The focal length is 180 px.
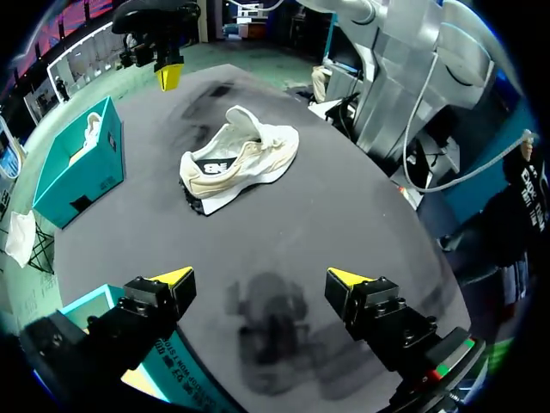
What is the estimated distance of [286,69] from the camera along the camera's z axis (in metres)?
2.385

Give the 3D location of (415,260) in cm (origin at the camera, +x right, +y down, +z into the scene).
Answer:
(35.8, 13.3, 32.3)

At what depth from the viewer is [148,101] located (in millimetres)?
568

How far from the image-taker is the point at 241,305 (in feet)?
0.888

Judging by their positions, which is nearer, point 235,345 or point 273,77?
point 235,345

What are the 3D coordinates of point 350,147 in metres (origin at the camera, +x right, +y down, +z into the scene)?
(0.239, -0.172, 0.479)

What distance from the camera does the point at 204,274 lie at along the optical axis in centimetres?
29.0

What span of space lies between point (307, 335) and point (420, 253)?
0.346 m

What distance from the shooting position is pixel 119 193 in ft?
1.143

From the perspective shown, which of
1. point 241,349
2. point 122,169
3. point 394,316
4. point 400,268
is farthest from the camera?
point 122,169

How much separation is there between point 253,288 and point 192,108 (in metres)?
0.580

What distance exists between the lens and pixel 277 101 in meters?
0.570

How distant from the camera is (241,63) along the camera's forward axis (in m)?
2.423

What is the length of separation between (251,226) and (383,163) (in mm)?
792

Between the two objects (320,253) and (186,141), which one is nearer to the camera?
(320,253)

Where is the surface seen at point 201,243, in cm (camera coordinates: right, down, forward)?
(-12.5, 7.0, 31.5)

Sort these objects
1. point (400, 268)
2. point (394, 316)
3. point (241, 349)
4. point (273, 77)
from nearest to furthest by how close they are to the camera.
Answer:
point (394, 316) → point (241, 349) → point (400, 268) → point (273, 77)

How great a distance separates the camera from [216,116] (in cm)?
50.3

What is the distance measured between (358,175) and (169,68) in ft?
1.510

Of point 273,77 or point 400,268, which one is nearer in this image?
point 400,268

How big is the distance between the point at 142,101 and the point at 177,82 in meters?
0.654

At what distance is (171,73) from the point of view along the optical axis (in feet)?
0.543

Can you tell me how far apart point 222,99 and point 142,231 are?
1.669 feet
